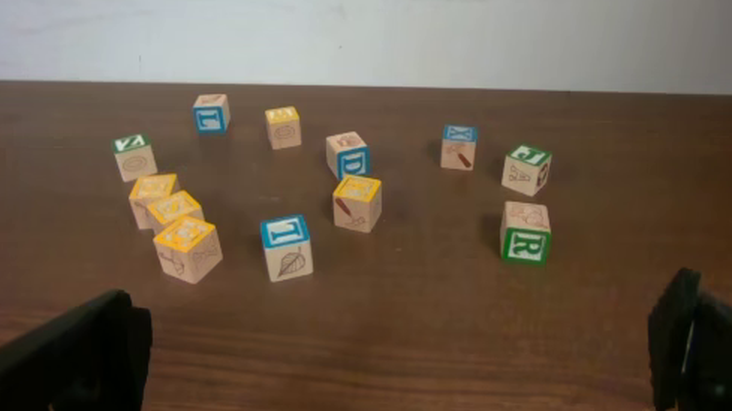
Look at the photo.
- width of the cube at <187, 241> in scene: 4.5cm
